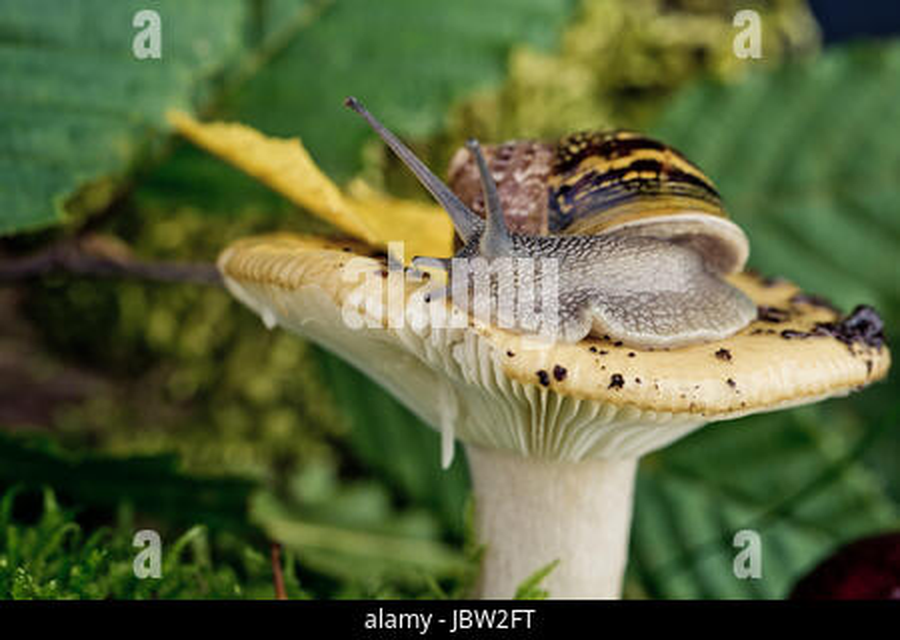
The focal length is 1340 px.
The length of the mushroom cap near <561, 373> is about 8.2 cm.
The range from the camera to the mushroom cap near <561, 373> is 15.7 cm.
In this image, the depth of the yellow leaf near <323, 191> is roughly 18.1 cm.
